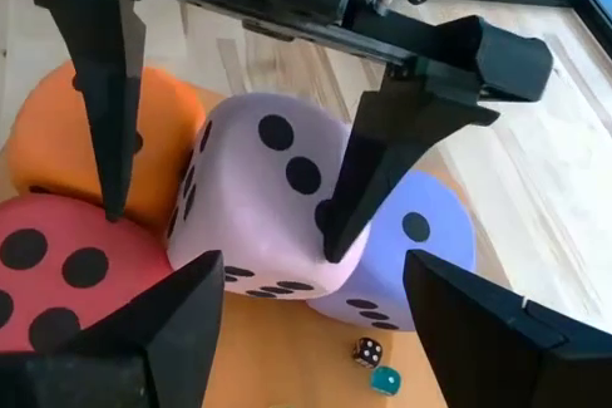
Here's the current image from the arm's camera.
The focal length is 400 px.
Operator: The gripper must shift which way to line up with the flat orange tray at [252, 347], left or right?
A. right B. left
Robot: B. left
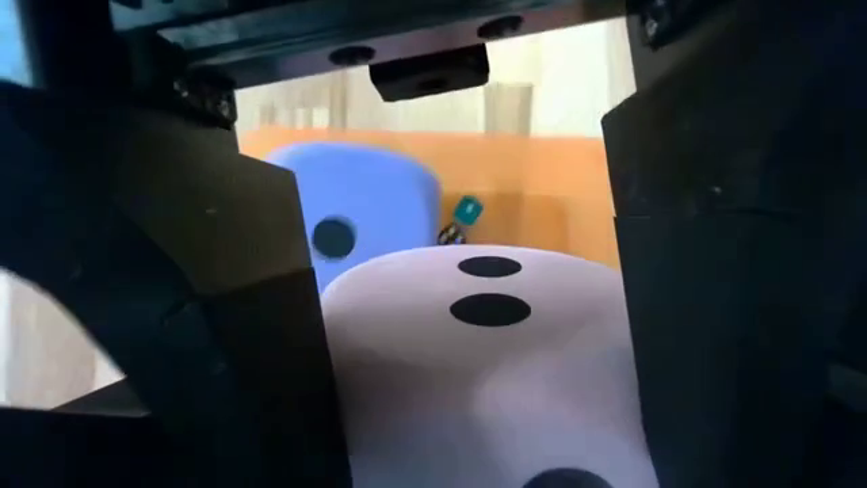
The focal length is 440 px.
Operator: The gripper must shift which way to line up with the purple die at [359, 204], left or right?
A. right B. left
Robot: B. left
